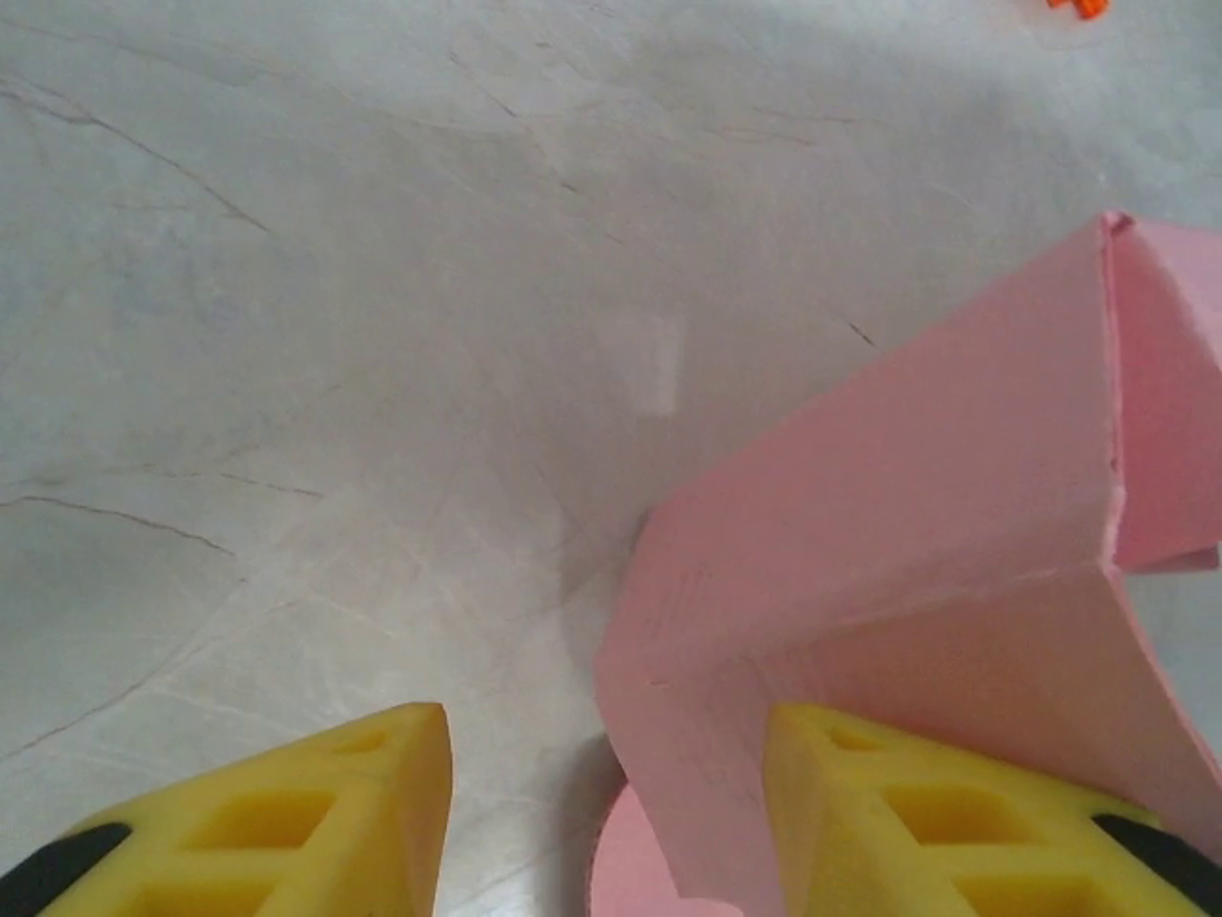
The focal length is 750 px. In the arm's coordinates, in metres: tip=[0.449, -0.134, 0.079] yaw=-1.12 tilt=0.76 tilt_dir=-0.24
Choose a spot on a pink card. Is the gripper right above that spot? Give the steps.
Pink card: at (905, 558)
Spot straight below the gripper: (449, 676)
Error right in the image ≈ 0.018 m
Error up in the image ≈ 0.023 m
Image right, in the arm's axes = (cos(yaw), sin(yaw)) = (cos(-1.12), sin(-1.12)) = (0.436, -0.900)
Image up, in the arm's axes = (-sin(yaw), cos(yaw)) = (0.900, 0.436)
Move = error right × image right + error up × image up = 0.018 × (0.436, -0.900) + 0.023 × (0.900, 0.436) = (0.029, -0.006) m
New position = tip + move = (0.449, -0.134) + (0.029, -0.006) = (0.478, -0.140) m
Length of the move = √(0.029² + (-0.006)²) = 0.030 m
Lined up (within 0.02 m)? 0.030 ≥ 0.02, so no
